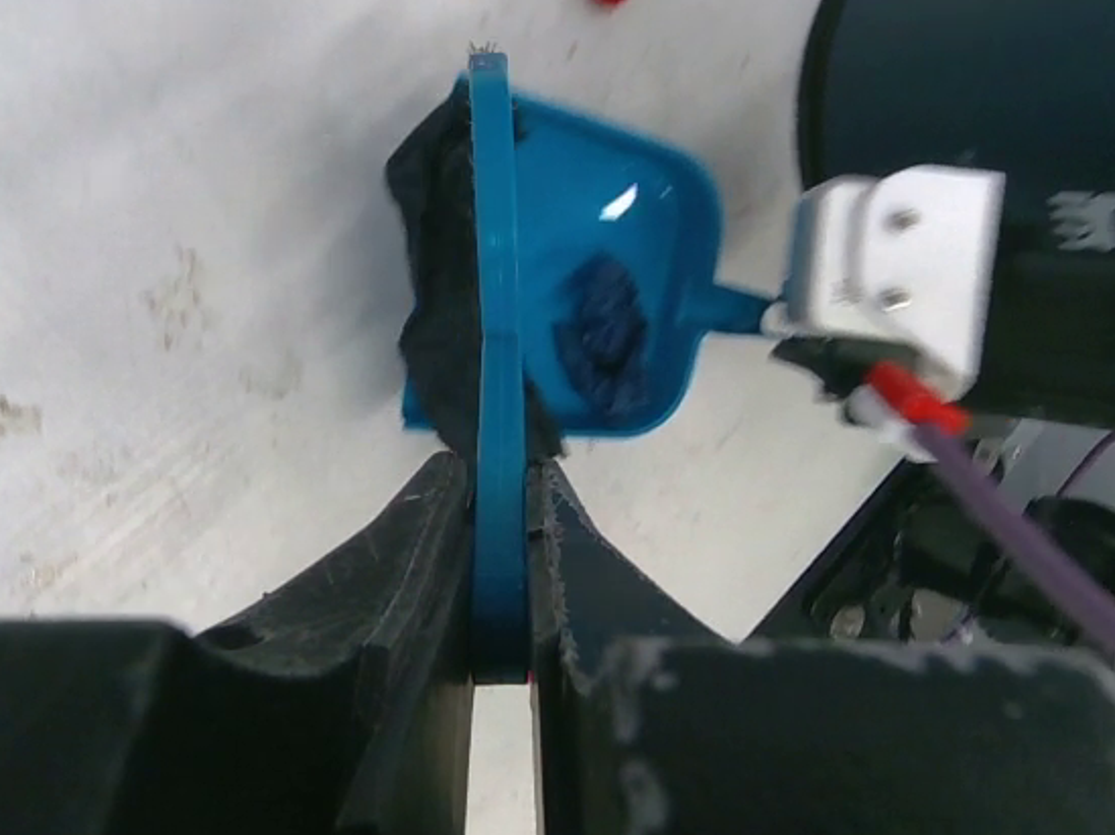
I'd like the real length of the blue scrap located at [602, 336], please.
A) 2 cm
B) 12 cm
C) 3 cm
D) 6 cm
D) 6 cm
Please work out how wide the blue scrap located at [602, 336] is. A rough figure will do.
4 cm
